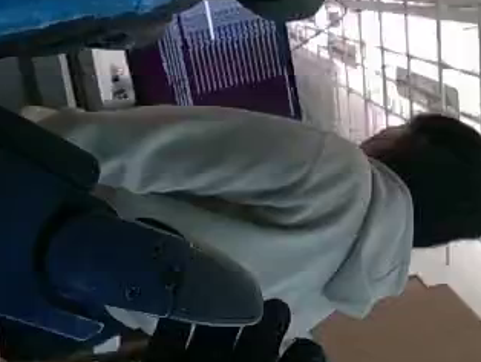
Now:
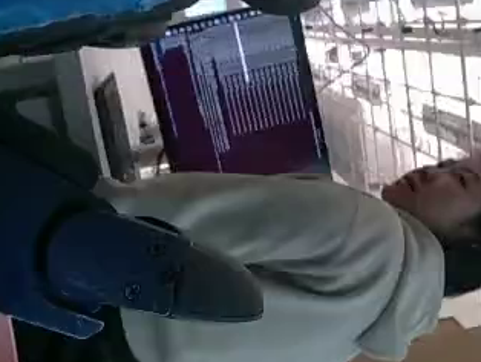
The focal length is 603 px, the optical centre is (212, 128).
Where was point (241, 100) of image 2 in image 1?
[216, 57]
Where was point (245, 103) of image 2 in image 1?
[220, 60]
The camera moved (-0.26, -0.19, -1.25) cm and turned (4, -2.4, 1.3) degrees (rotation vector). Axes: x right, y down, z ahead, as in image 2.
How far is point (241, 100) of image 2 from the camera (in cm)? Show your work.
Same point in image 1: (216, 57)
Lens distortion: small
Corrected for the turn = (216, 57) rotated by (-4, 2.4, -1.3) degrees = (240, 99)
Shift in x = 240 - 241 = -1 px, too small to triangulate
Depth ~ 131.5 cm
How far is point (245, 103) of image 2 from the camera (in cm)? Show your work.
Same point in image 1: (220, 60)
Lens distortion: small
Corrected for the turn = (220, 60) rotated by (-4, 2.4, -1.3) degrees = (244, 102)
Shift in x = 244 - 245 = -1 px, too small to triangulate
Depth ~ 131.7 cm
